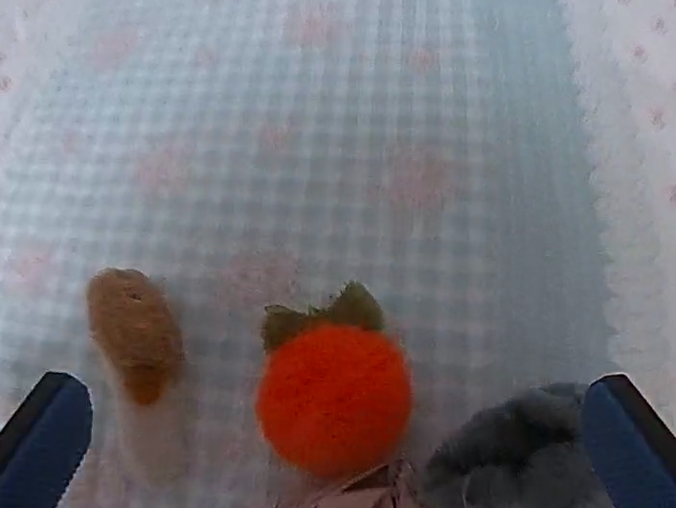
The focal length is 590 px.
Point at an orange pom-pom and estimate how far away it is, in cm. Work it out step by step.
Pixel: (332, 400)
Edges: (261, 383), (408, 420)
Size in the image = sqrt((408 - 261)**2 + (420 - 383)**2) = 152 px
True size ~ 6.8 cm
Distance from the camera = focal length * true size / size in the image = 590 * 6.8 / 152 = 26.4 cm
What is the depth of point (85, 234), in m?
0.366
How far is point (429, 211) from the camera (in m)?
0.335
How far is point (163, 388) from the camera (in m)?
0.296
